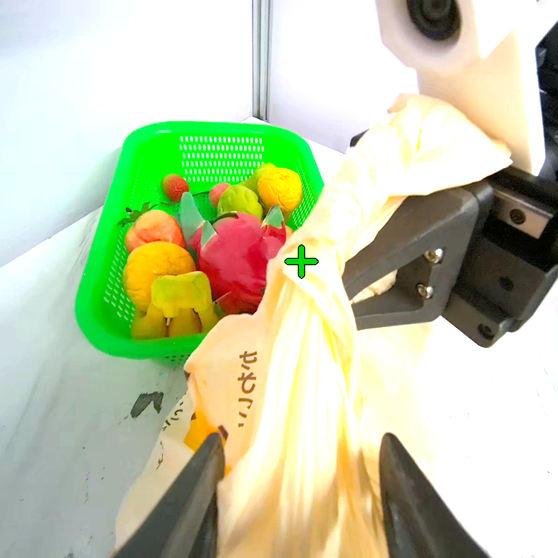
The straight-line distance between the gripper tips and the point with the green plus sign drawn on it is 55 millimetres.
